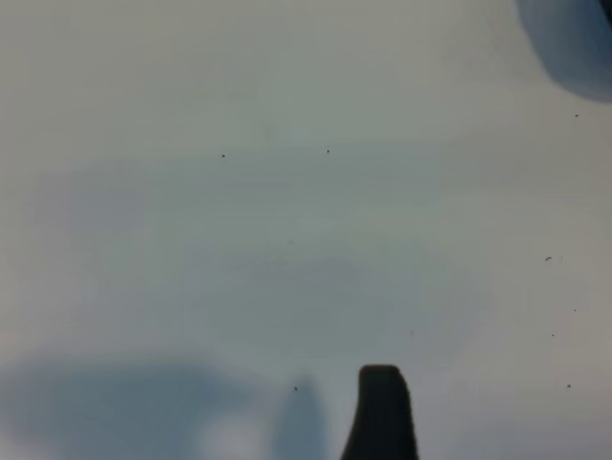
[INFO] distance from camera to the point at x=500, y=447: 0.184 meters
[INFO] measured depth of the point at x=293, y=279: 0.212 meters
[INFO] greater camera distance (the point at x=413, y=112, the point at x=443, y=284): the point at x=413, y=112
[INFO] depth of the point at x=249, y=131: 0.242 meters
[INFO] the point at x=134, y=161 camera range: 0.237 meters
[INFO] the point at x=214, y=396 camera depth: 0.195 meters
